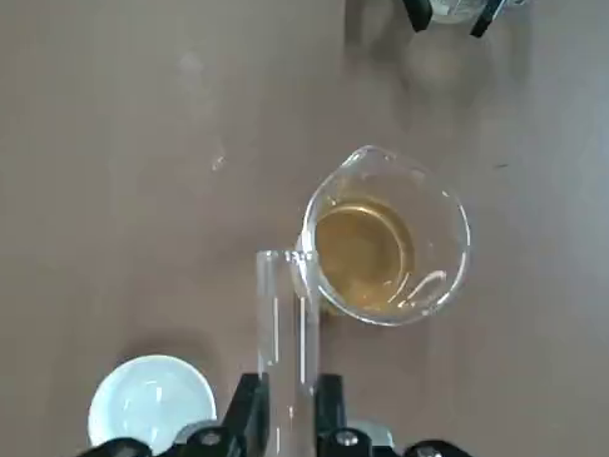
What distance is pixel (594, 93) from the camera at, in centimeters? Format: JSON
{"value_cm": 36.0}
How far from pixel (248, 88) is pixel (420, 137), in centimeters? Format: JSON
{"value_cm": 12.1}
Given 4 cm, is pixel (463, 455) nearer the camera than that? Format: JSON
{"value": false}
